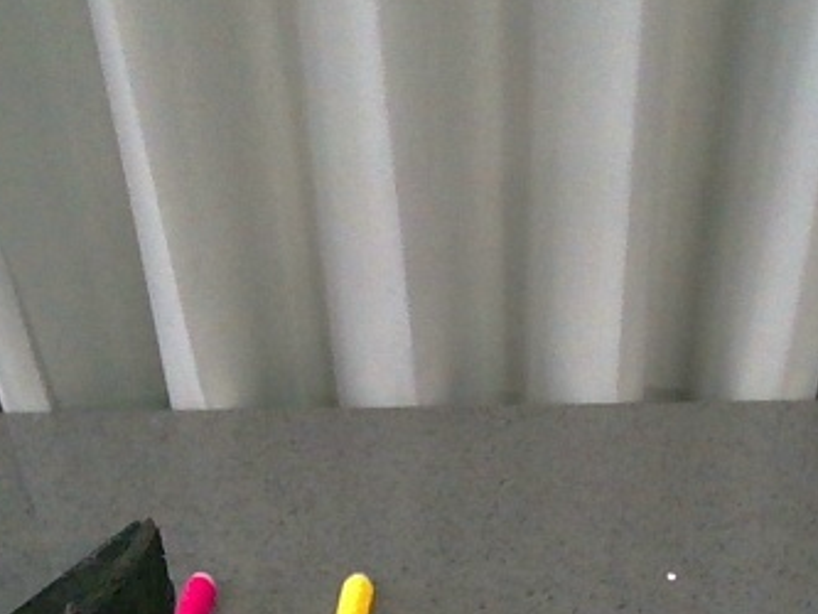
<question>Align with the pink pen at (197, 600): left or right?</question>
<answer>left</answer>
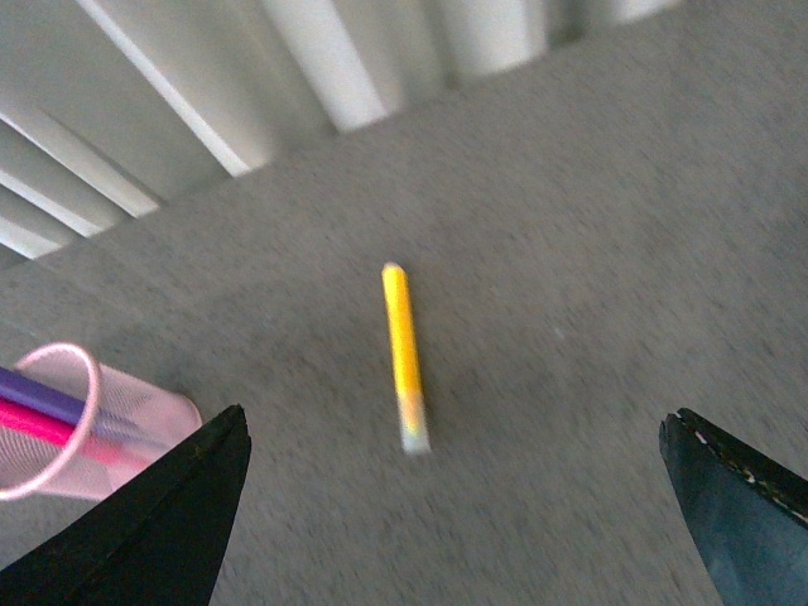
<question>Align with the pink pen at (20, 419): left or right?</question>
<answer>left</answer>
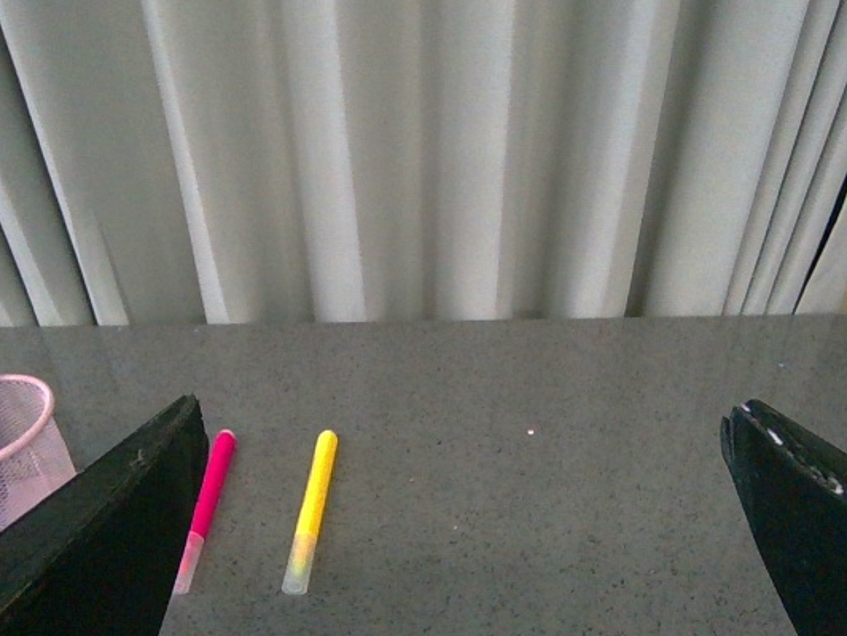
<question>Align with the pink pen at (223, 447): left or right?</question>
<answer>left</answer>
